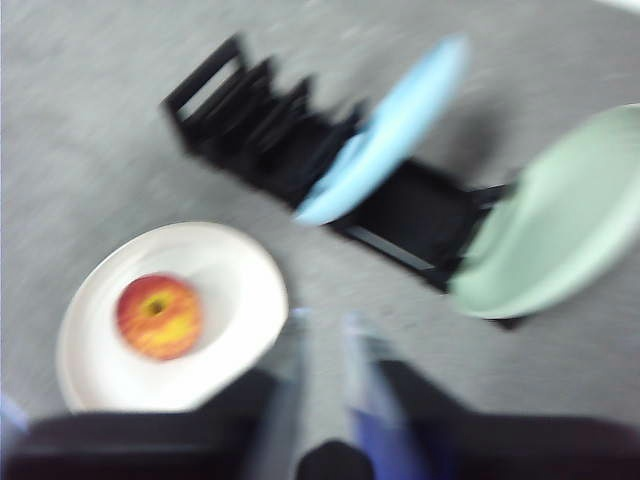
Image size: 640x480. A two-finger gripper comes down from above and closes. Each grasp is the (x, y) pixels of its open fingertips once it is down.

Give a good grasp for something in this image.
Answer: [[126, 362], [199, 280]]

